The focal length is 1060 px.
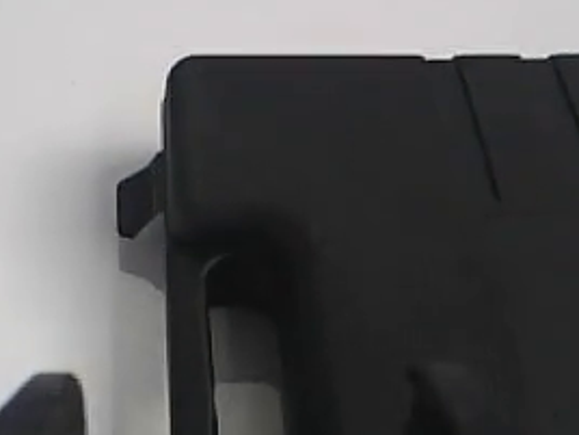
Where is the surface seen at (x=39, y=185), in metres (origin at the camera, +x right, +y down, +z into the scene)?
(-0.102, -0.013, 0.428)

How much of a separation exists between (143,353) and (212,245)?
5.3 cm

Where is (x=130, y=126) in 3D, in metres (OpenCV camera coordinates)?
(-0.068, -0.039, 0.454)

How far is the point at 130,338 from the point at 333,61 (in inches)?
5.17

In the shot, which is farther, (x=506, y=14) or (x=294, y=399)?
(x=506, y=14)

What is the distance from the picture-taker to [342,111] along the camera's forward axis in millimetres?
394

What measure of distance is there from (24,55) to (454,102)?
0.199 meters

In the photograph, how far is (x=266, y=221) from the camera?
1.160ft

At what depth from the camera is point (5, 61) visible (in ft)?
1.552

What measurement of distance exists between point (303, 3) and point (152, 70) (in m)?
0.089

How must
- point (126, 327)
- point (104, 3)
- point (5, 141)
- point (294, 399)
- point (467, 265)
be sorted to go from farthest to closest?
point (104, 3), point (5, 141), point (126, 327), point (467, 265), point (294, 399)

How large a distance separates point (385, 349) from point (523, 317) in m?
0.049

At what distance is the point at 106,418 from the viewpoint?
0.362 m

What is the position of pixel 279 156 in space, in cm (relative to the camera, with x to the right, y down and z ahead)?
(-0.3, -2.1, 37.4)

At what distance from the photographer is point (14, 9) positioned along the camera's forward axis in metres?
0.497

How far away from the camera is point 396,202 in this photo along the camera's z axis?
1.206 ft

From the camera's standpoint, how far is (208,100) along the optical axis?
389 millimetres

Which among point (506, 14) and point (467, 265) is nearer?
point (467, 265)

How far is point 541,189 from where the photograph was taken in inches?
14.97

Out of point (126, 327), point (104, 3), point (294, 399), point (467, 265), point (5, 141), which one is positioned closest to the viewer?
point (294, 399)

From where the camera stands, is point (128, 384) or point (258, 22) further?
point (258, 22)

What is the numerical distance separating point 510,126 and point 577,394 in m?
0.115

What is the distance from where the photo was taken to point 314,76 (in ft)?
1.329
